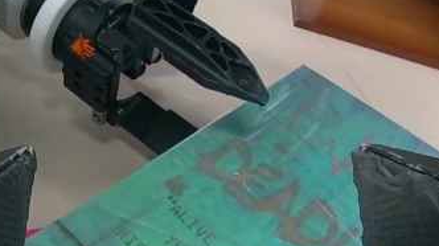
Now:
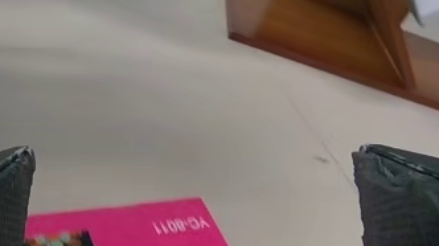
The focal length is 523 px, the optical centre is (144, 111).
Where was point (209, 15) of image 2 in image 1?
[273, 1]
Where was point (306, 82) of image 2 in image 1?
[371, 68]
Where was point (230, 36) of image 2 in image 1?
[296, 23]
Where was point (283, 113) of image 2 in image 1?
hidden
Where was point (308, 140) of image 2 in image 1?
hidden
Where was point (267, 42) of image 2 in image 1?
[332, 28]
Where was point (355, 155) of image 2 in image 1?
on the gripper
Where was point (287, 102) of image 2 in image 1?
[353, 90]
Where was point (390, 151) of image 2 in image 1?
on the gripper
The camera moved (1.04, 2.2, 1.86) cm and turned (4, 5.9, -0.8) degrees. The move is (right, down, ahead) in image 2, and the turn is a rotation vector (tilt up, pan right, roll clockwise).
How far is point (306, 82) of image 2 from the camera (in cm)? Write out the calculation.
In image 1: (371, 68)
Lens distortion: small
With the camera's turn undone = (371, 68) rotated by (-4, -5.9, 0.8) degrees = (309, 108)
Parallax in y = 108 - 82 = 26 px
Pixels from centre = 108 - 111 = -3 px
Depth = (focal length * move down - pixels from centre * move ahead) / parallax = (523 * 2.2 - (-3) * 1.86) / 26 = (1150.6 - (-5.58)) / 26 = 1156.18 / 26 = 44.5 cm
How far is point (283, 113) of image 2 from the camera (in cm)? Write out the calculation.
In image 1: hidden, so can't triangulate
Depth ≈ 40.2 cm
